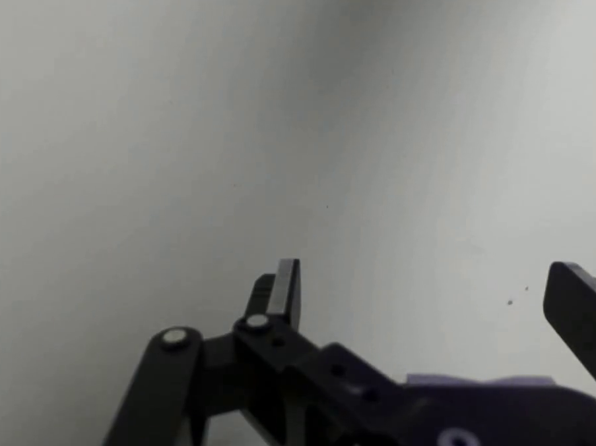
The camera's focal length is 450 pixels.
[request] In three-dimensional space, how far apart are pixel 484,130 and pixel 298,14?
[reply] 15.4 cm
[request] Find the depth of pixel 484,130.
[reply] 31.7 cm
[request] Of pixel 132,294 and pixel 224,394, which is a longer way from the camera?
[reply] pixel 132,294
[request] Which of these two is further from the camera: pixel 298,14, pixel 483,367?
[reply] pixel 483,367
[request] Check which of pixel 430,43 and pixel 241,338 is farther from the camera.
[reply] pixel 430,43
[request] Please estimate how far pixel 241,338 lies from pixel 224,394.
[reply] 1.6 cm
